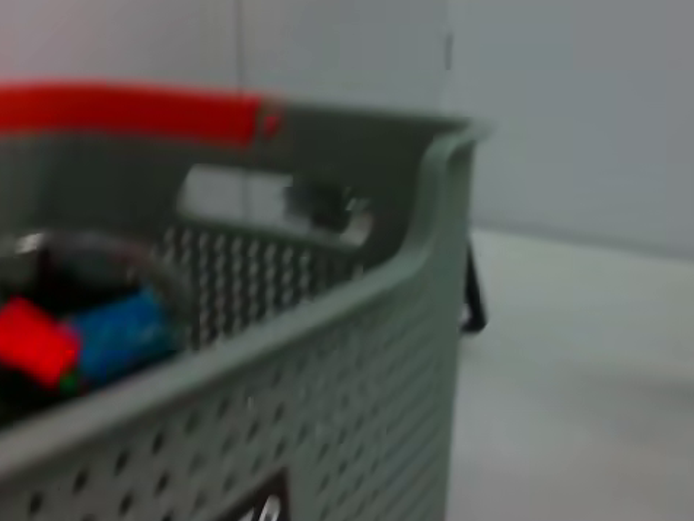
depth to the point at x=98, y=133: 45 centimeters
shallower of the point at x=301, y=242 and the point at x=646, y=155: the point at x=301, y=242
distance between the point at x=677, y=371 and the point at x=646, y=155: 33 centimeters
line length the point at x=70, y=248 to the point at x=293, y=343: 17 centimeters
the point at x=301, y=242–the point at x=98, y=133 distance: 12 centimeters
